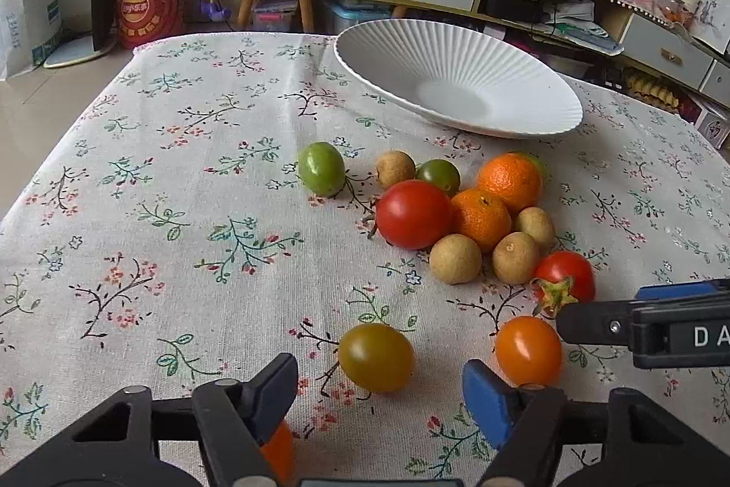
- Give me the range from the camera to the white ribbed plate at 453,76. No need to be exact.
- 36 centimeters.
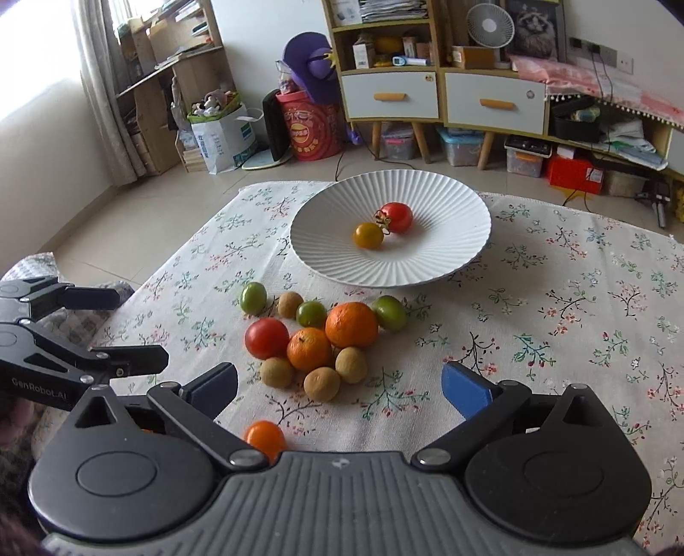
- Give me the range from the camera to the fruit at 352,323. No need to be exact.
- 24 centimeters.
